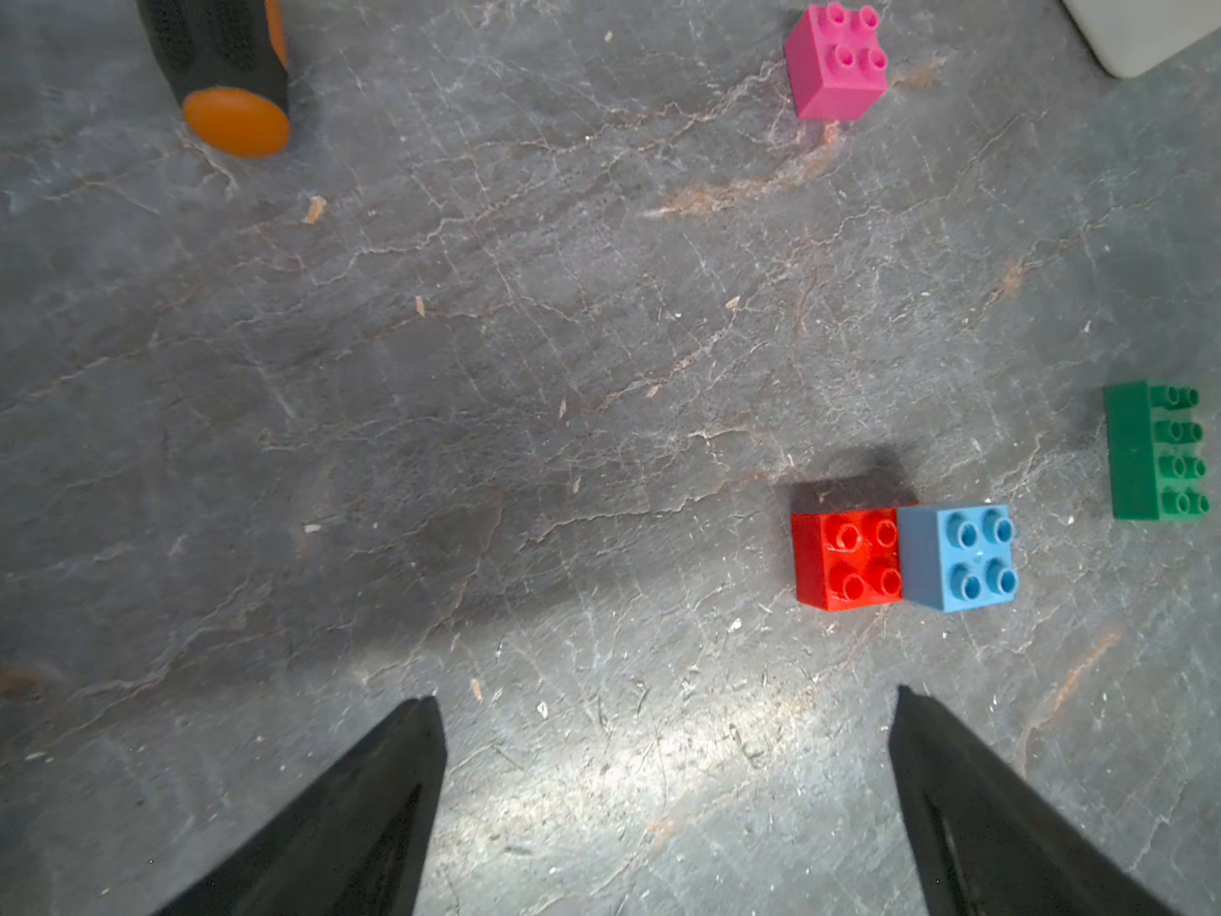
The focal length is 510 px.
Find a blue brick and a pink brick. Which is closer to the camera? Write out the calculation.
Blue brick: pixel (959, 574), depth ≈ 16.9 cm
Pink brick: pixel (832, 52), depth ≈ 19.7 cm
Depths: 16.9 < 19.7
Answer: blue brick
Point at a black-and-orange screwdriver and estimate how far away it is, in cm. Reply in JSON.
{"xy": [217, 43], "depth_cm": 12.6}
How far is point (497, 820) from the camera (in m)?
0.155
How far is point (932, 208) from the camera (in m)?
0.234
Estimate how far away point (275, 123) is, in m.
0.136
